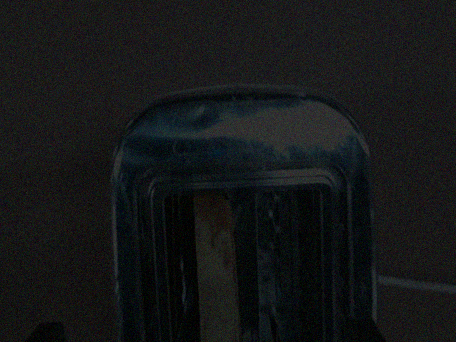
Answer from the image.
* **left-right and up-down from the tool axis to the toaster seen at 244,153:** 1.4 cm right, 4.8 cm up
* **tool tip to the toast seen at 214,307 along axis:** 10.6 cm
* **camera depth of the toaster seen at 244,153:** 26.7 cm
